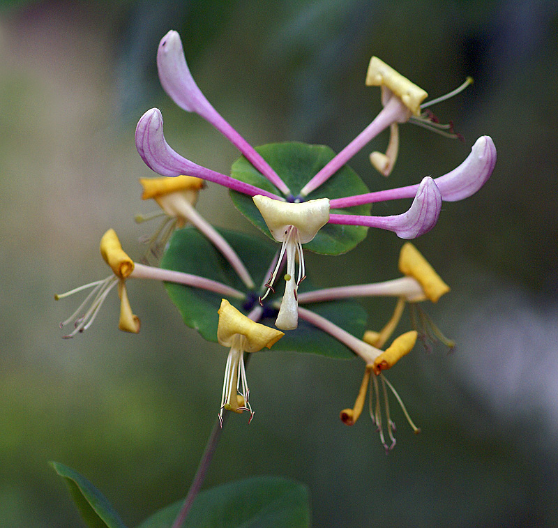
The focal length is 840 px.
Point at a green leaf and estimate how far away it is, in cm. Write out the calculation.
Location: (257, 265)
Edge pixels: (164, 255), (359, 336)
Apparent span = √((359 - 164)² + (336 - 255)²) = 211 px
True span ≈ 4.5 cm
Distance from the camera = focal length · true span / apparent span = 840 · 4.5 / 211 = 17.9 cm
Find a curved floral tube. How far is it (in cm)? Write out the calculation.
Location: (407, 219)
Edge pixels: (330, 223), (441, 205)
Apparent span = √((441 - 330)² + (223 - 205)²) = 112 px
True span ≈ 1.9 cm
Distance from the camera = focal length · true span / apparent span = 840 · 1.9 / 112 = 14.2 cm
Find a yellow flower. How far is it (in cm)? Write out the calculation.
Location: (291, 240)
Edge pixels: (286, 328), (294, 204)
Apparent span = √((294 - 286)² + (328 - 204)²) = 124 px
True span ≈ 2.1 cm
Distance from the camera = focal length · true span / apparent span = 840 · 2.1 / 124 = 14.2 cm
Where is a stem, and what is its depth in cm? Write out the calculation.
Location: (208, 450)
Edge pixels: (179, 526), (259, 310)
Apparent span = √((259 - 179)² + (526 - 310)²) = 230 px
True span ≈ 4.8 cm
Distance from the camera = focal length · true span / apparent span = 840 · 4.8 / 230 = 17.5 cm
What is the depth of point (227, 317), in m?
0.149
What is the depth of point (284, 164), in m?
0.177
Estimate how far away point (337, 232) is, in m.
0.163
